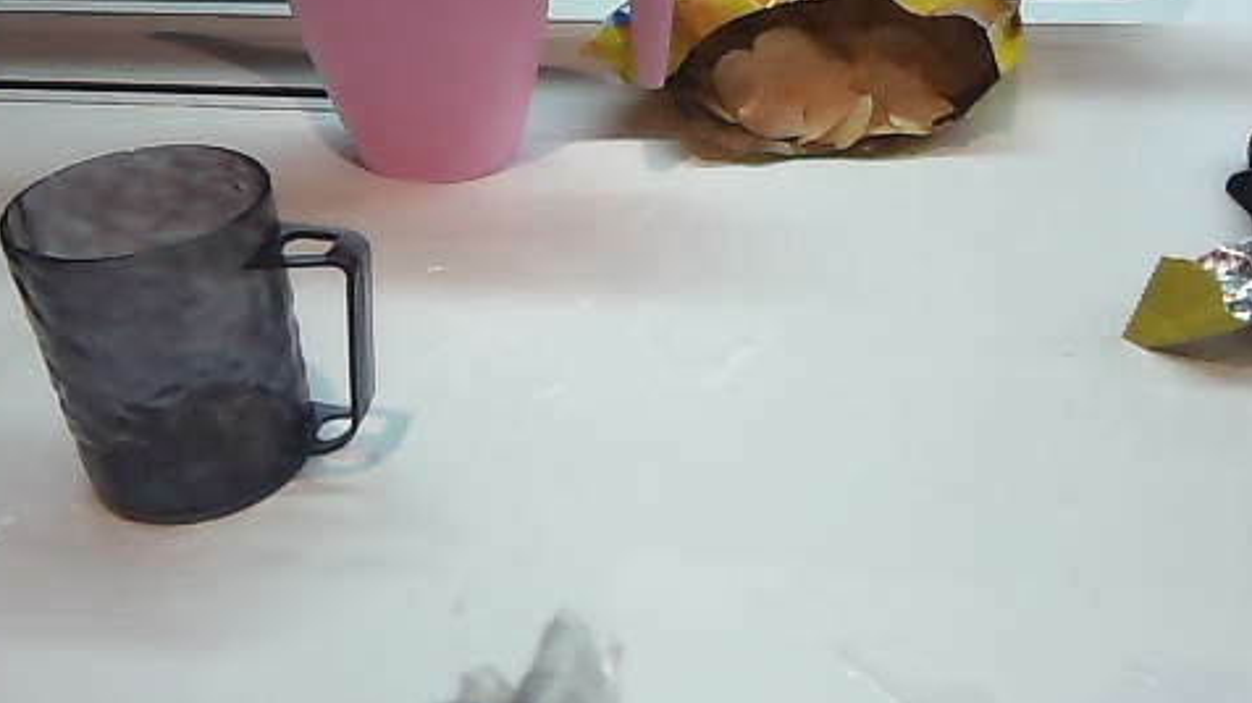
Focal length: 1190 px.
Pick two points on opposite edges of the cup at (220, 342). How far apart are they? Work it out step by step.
Actual span ≈ 11.6 cm
Edges: (148, 148), (275, 490)
Span in the image = √((275 − 148)² + (490 − 148)²) = 365 px
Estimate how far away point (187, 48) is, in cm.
76.1
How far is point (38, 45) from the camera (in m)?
0.778
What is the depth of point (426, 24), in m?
0.526
